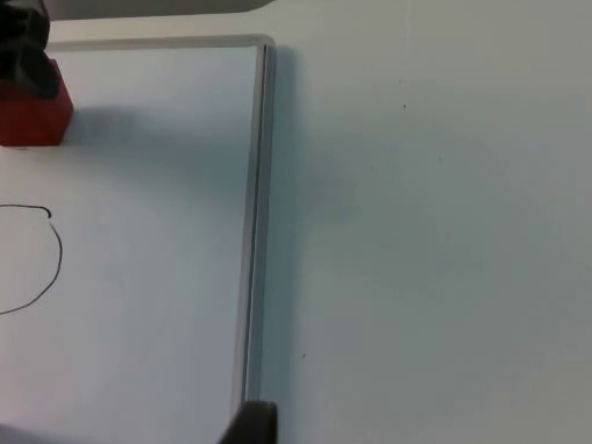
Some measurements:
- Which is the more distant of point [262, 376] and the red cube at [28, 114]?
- The red cube at [28, 114]
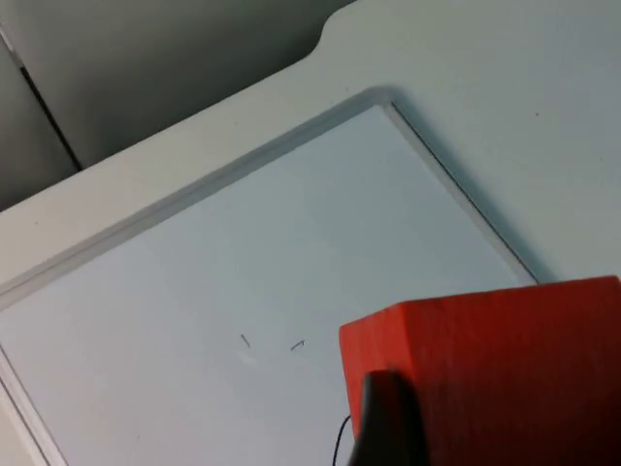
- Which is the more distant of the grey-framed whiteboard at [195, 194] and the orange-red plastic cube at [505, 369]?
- The grey-framed whiteboard
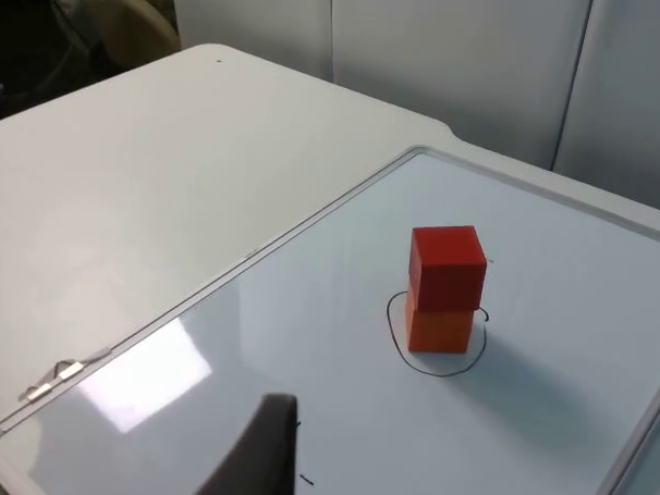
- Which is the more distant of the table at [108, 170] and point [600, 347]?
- The table at [108, 170]
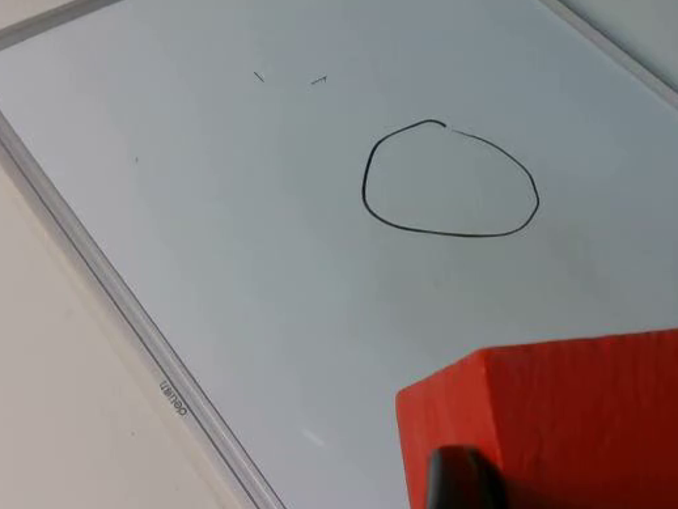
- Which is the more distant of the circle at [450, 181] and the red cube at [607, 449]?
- The circle
